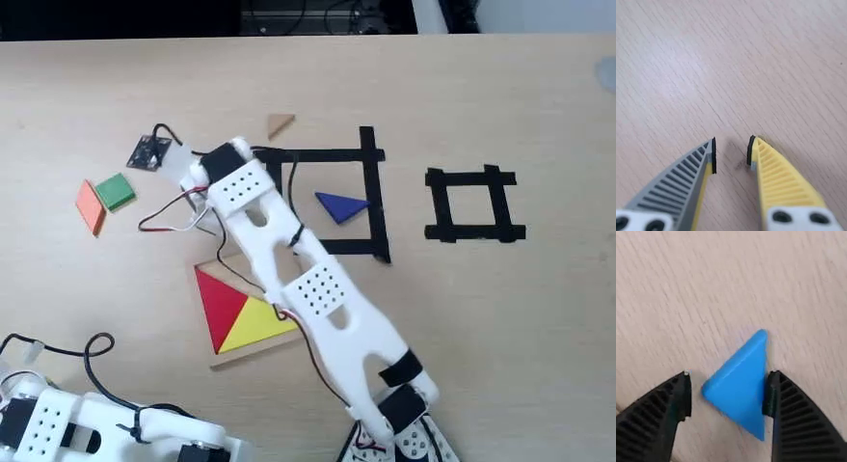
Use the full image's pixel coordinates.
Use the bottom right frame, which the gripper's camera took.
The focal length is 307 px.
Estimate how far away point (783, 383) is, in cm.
11.7
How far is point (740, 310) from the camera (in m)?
0.121
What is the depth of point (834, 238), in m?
0.116
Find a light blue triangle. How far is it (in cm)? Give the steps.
Position in the image: (739, 383)
Opposite edges: (704, 383), (764, 385)
Size in pixels = √((764 − 704)² + (385 − 383)²) = 60 px
Real size ≈ 2.5 cm
Distance from the camera = focal length × real size / size in pixels = 307 × 2.5 / 60 = 12.8 cm
